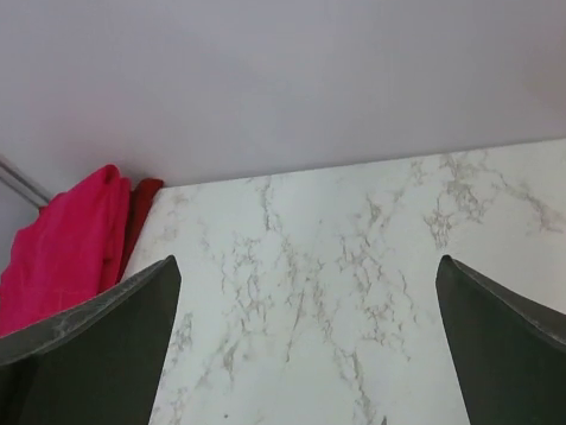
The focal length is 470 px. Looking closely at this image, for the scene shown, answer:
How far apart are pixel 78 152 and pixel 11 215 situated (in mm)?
236

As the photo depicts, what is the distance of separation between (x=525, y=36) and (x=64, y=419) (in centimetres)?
46.3

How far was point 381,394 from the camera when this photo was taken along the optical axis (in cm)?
41.6

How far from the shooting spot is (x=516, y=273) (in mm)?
425

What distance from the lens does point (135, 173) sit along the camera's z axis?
2.549 ft

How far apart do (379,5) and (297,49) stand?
0.101m

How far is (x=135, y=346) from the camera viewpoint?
117 mm

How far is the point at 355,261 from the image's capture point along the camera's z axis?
0.517 meters

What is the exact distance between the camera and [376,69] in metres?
0.484

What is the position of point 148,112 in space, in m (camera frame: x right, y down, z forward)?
(-0.181, -0.136, 0.638)

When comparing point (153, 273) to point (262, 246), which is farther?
point (262, 246)

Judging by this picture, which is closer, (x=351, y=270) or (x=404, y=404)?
(x=404, y=404)

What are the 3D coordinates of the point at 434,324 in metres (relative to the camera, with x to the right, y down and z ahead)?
(0.144, 0.106, 0.433)

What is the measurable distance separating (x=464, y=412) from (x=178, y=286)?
1.053 feet

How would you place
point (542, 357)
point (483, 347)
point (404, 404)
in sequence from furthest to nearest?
point (404, 404)
point (483, 347)
point (542, 357)

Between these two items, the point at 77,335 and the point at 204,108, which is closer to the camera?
the point at 77,335

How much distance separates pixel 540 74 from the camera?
43.6 cm

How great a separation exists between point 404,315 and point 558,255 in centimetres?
15.5

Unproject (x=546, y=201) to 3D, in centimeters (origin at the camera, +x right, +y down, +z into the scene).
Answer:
(26.9, -1.1, 45.5)

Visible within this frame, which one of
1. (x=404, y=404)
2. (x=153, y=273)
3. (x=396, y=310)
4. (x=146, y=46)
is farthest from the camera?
(x=146, y=46)

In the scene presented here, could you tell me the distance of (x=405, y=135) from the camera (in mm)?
550

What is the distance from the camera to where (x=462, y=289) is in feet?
0.404

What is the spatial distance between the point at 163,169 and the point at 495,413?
0.693 m
